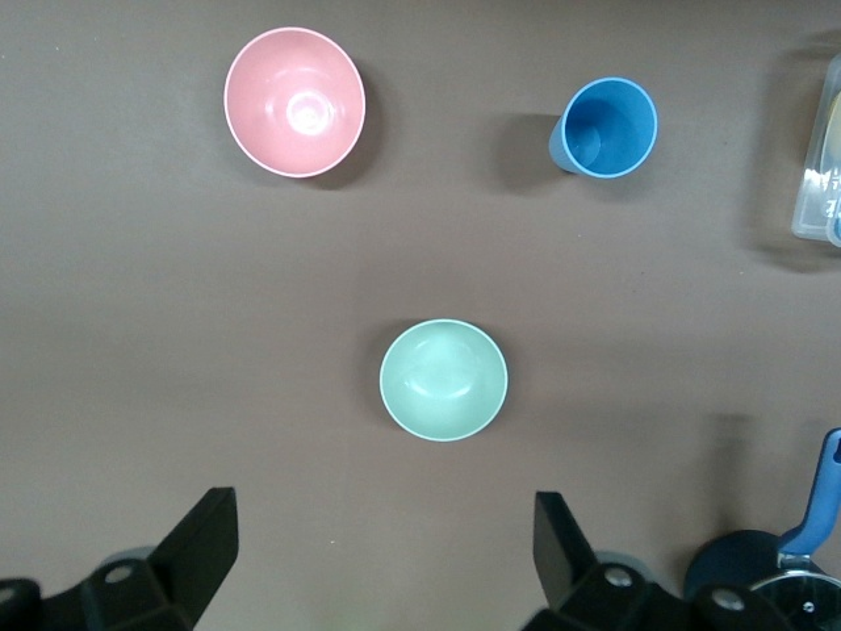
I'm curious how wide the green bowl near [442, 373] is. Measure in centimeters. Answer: 14 centimeters.
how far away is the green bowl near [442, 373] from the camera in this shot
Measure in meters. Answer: 0.58 meters.
